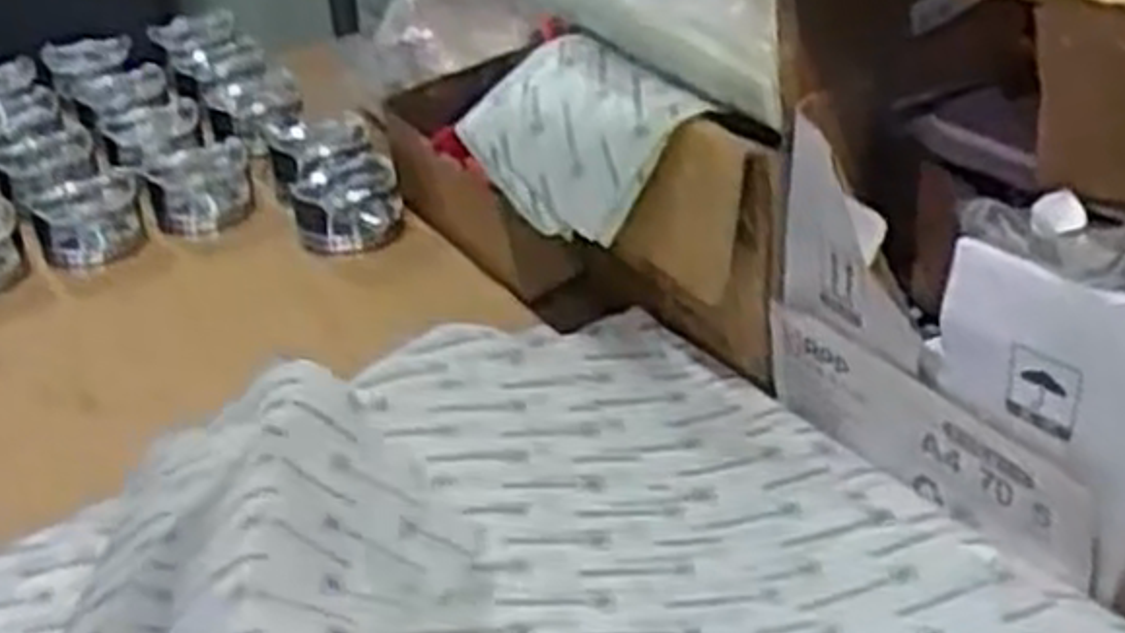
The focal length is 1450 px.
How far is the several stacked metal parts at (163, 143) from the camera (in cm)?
124.2
